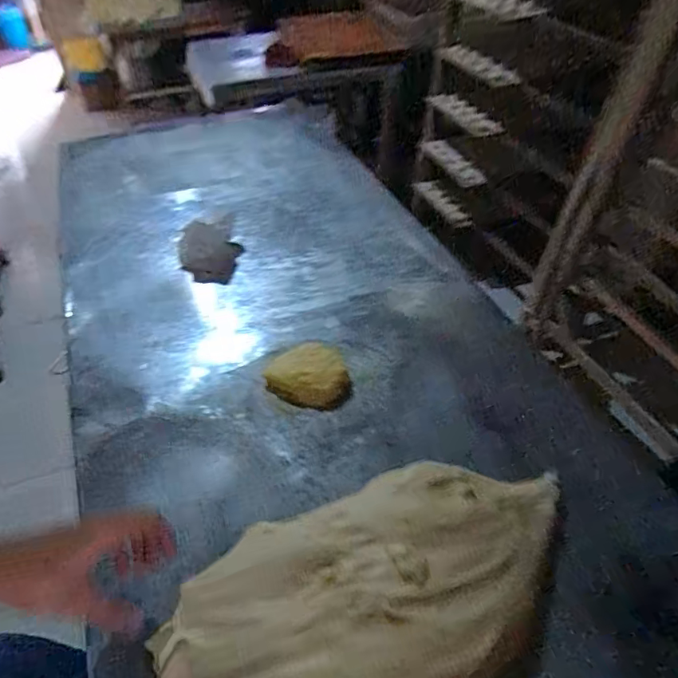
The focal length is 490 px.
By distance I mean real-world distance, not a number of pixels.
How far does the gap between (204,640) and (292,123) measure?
3.867 feet

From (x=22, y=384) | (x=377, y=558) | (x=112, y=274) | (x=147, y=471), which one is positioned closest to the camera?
(x=377, y=558)

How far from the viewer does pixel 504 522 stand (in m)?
0.504

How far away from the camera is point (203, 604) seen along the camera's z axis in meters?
0.432

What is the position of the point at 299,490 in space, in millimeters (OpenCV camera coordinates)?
(-46, 175, 552)

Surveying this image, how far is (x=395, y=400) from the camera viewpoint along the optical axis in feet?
2.137

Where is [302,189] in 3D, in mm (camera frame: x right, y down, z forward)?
(-76, -304, 1034)

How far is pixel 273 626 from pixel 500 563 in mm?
224

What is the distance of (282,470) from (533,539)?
277 millimetres

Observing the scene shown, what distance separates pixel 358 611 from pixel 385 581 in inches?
1.43

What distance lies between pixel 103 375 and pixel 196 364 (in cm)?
13.1

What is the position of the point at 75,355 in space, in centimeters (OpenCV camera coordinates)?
(-38.8, 2.4, 70.3)

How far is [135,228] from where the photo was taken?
93.1 centimetres

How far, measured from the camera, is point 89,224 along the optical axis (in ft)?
3.167

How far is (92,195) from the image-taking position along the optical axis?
107.3 cm

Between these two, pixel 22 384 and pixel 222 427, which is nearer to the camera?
pixel 222 427

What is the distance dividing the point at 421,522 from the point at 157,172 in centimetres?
96.3

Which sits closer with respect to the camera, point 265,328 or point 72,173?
point 265,328

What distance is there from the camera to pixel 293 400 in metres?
0.632

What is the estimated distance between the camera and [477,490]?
20.54 inches

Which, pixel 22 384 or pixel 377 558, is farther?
pixel 22 384

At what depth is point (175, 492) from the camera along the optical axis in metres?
0.538

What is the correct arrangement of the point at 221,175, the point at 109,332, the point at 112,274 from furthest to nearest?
the point at 221,175
the point at 112,274
the point at 109,332
